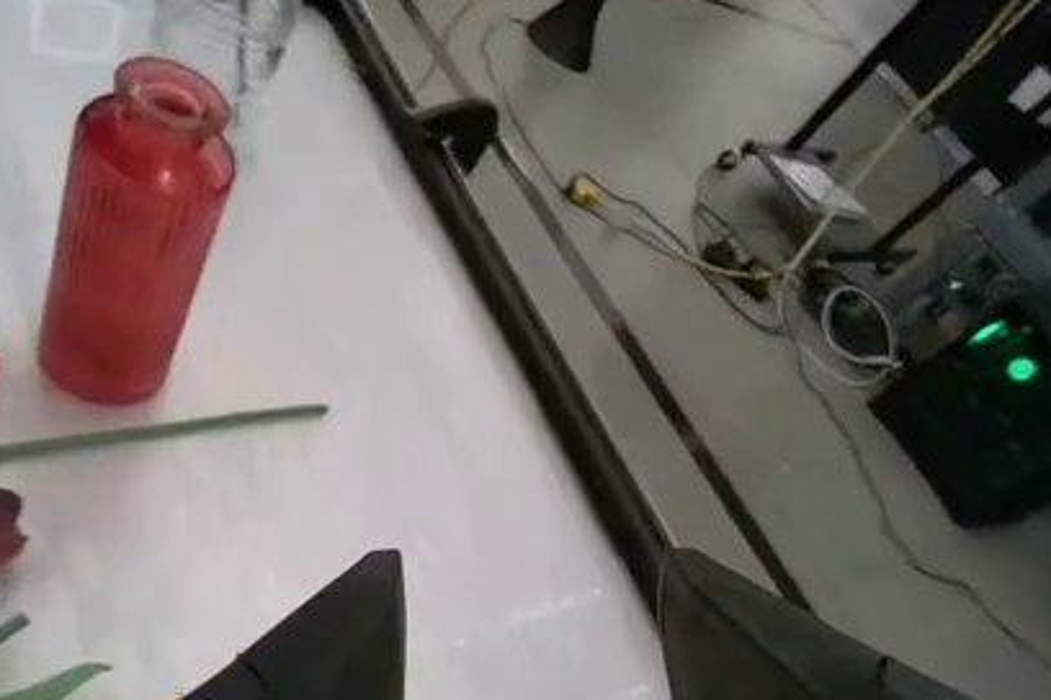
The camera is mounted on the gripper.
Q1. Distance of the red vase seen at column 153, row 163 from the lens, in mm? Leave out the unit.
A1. 259

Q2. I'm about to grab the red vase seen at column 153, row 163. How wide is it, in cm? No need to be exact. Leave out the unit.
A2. 5

